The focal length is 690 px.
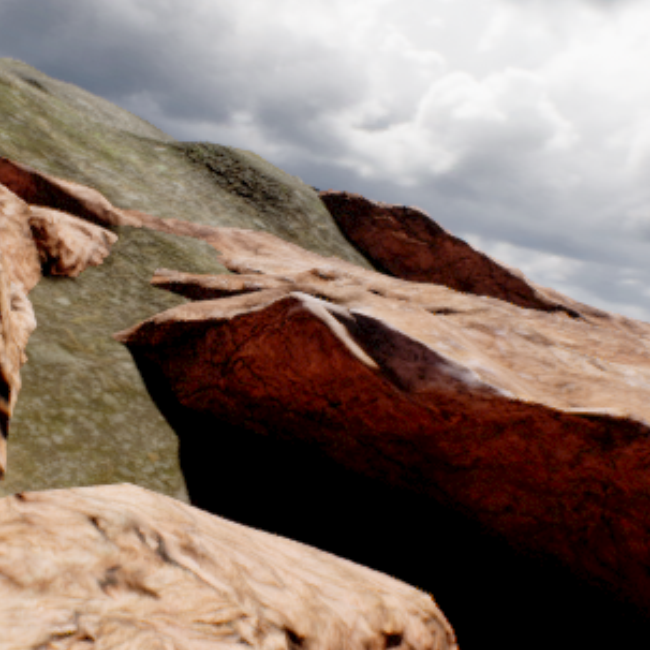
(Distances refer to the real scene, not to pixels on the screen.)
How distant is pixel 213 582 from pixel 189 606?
3.25 feet

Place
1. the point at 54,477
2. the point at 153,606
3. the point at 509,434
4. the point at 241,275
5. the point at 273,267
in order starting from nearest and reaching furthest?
the point at 153,606 → the point at 54,477 → the point at 509,434 → the point at 241,275 → the point at 273,267

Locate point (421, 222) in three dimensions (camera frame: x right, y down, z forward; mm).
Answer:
(9124, -10464, 71072)

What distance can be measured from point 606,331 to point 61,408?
145ft

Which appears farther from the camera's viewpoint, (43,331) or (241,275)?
(241,275)

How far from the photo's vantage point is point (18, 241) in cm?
2727

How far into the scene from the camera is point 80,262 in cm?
3085

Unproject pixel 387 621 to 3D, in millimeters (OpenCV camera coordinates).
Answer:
(1242, 6621, 16514)

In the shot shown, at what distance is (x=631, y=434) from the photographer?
23.8 m

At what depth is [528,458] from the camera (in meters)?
24.7

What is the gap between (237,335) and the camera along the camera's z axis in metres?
24.9

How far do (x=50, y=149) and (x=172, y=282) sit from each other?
751 inches

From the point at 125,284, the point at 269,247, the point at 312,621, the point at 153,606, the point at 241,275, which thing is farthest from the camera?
the point at 269,247

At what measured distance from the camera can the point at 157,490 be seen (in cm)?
1989

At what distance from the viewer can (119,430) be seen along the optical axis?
21.5m

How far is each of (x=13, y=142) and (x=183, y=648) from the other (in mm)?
40303

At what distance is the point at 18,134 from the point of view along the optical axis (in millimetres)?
44324

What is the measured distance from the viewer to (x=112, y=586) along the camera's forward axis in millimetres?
11871

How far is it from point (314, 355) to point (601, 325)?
60266 millimetres

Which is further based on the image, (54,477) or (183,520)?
(54,477)

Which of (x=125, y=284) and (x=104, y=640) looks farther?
(x=125, y=284)

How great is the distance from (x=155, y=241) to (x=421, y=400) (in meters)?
20.0

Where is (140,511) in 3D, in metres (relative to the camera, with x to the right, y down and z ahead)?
(-3.96, 3.95, 14.39)
